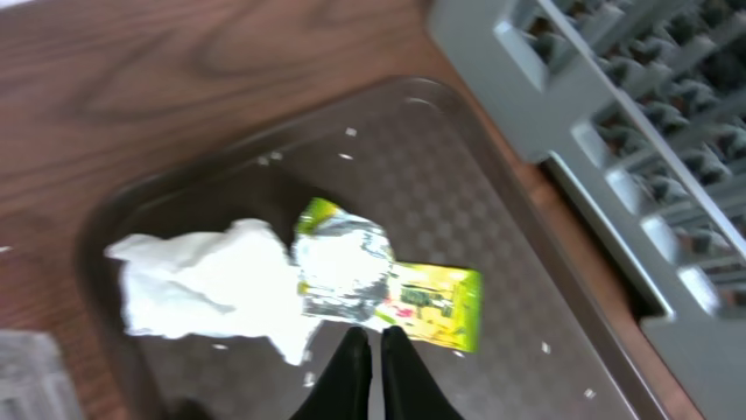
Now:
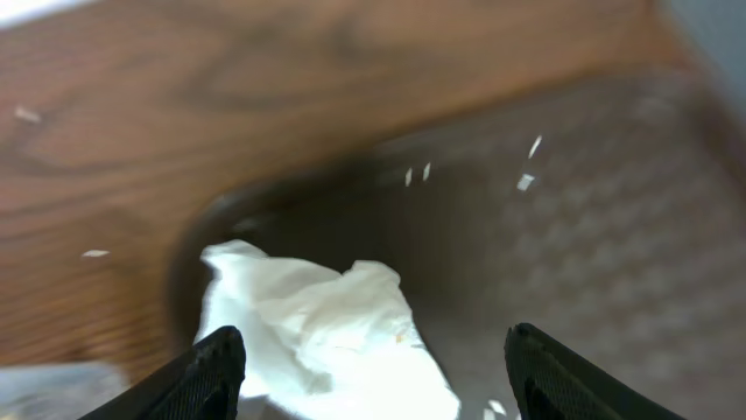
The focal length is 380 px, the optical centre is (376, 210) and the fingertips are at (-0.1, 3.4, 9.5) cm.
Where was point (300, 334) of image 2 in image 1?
[204, 282]
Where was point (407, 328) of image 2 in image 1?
[280, 256]
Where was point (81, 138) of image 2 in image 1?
out of view
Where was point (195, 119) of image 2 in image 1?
[81, 131]
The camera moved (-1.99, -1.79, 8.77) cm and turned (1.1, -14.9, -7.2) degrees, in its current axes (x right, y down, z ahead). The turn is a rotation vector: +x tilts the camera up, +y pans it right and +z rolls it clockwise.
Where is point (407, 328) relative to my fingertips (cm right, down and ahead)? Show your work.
Same point in image 1: (280, 256)
Lens distortion: small
Corrected for the turn = (280, 256) rotated by (-1.1, 14.9, 7.2) degrees = (375, 256)
Parallax in y = 256 − 328 = -72 px
Pixels from centre = 256 − 210 = 46 px
Depth = (focal length × move down − pixels from centre × move ahead) / parallax = (380 × (-1.79) − 46 × 8.77) / (-72) = (-680.2 − 403.42) / (-72) = -1083.62 / (-72) = 15.1 cm
Right of the camera = (x − centre x) × depth / focal length = (407 − 376) × 15.1 / 380 = 1.2 cm
Down from the camera = (y − centre y) × depth / focal length = (328 − 210) × 15.1 / 380 = 4.7 cm
Offset = (right, down, depth) − fingertips = (1.2, 4.7, 15.1) − (-0.1, 3.4, 9.5) = (1.3, 1.3, 5.6) cm
Between the fingers? no
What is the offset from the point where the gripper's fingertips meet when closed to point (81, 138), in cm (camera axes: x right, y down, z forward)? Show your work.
Same point in image 1: out of view, so can't triangulate
Depth by eye ≈ 21.1 cm
Right of the camera ≈ -16.6 cm
Down from the camera ≈ -4.1 cm
Offset = (right, down, depth) − fingertips = (-16.6, -4.1, 21.1) − (-0.1, 3.4, 9.5) = (-16.5, -7.5, 11.6) cm
Between the fingers? no
